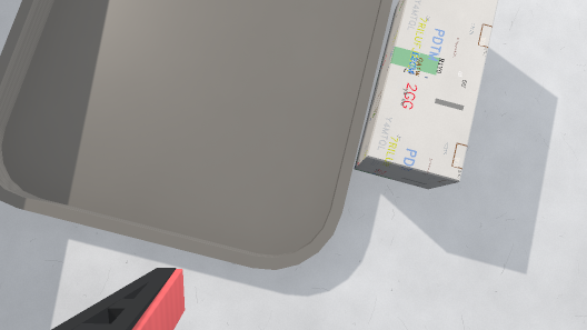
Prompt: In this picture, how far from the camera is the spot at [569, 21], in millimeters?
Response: 282

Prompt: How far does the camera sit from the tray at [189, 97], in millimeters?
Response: 281

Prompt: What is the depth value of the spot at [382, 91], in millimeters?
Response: 220

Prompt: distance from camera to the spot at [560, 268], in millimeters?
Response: 261

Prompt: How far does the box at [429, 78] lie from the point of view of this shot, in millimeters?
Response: 220

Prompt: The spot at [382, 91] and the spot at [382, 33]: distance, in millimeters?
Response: 66

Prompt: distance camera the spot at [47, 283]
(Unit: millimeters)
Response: 272

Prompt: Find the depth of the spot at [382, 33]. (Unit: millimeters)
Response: 265

